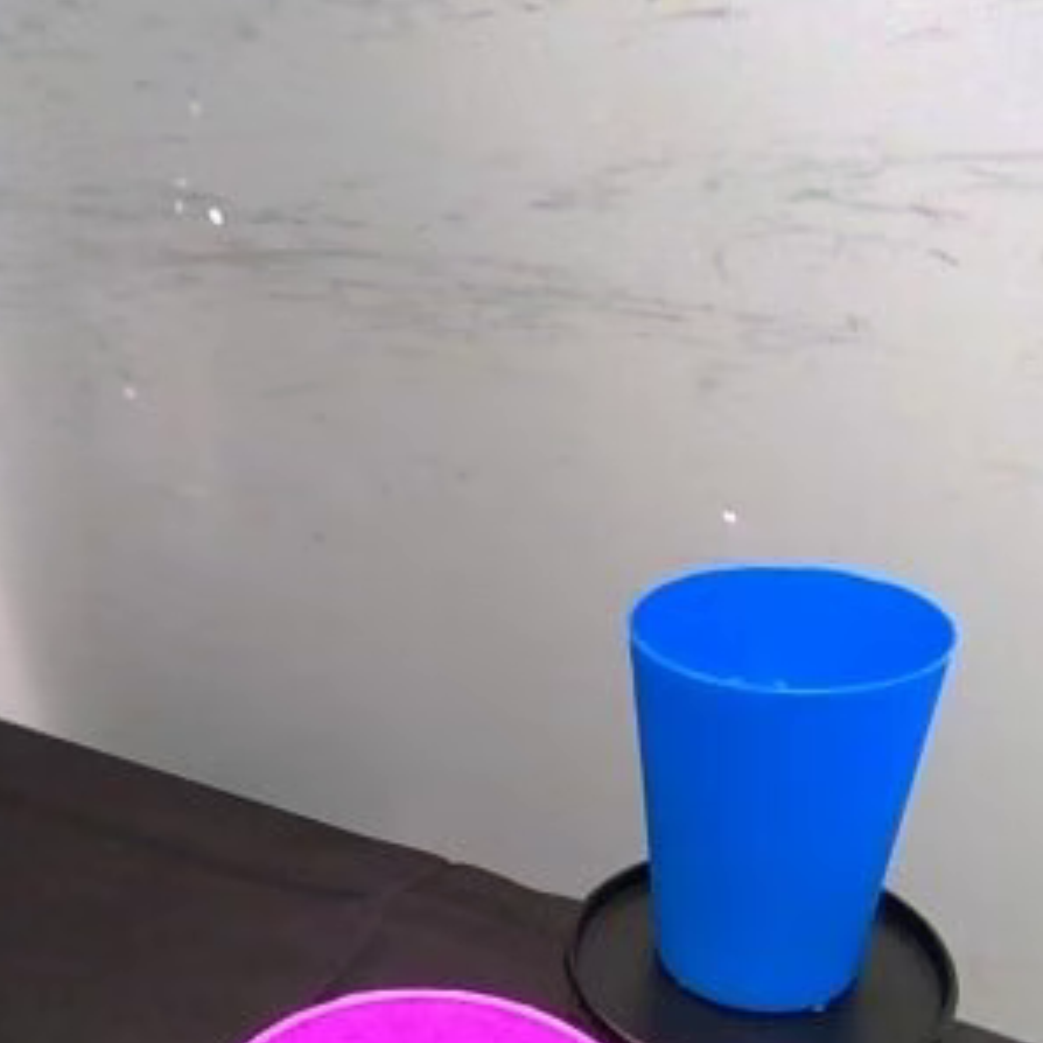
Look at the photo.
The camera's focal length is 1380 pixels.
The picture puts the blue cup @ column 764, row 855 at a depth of 26.9 cm.
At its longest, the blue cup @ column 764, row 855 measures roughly 9.4 cm.
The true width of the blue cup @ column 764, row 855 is 5.0 cm.
